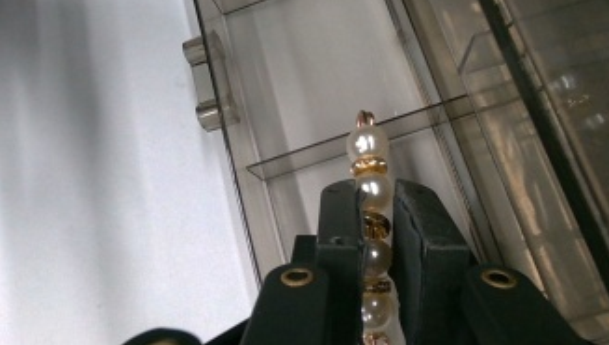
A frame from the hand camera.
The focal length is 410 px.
Q1. Compare the depth of the pearl-and-gold hair clip seen at (369, 206) and the spot at (481, 159); which is closer to the camera? Answer in a sentence.
A1. Weighing the pearl-and-gold hair clip seen at (369, 206) against the spot at (481, 159) for camera distance, the nearer is the pearl-and-gold hair clip seen at (369, 206).

Q2. If I'm looking through this camera, how far away is the spot at (2, 140)? Use centimetres. Answer in a sentence.
A2. From the viewpoint of this photo, the spot at (2, 140) is 17.2 cm away.

Q3. Need to know how much deeper the spot at (86, 165) is than the spot at (267, 329). Use centimetres. Answer in a sentence.
A3. The camera's distance to the spot at (86, 165) is greater than its distance to the spot at (267, 329) by 10.5 cm.

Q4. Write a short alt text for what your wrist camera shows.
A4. A robot gripper holds a pearly beaded accessory above a clear compartmented box on a white surface.

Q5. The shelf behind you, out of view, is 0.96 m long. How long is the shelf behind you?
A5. 0.96 m

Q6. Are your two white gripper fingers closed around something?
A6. They're around something, but they're black.

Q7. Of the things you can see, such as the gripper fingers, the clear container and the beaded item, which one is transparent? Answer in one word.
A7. Container

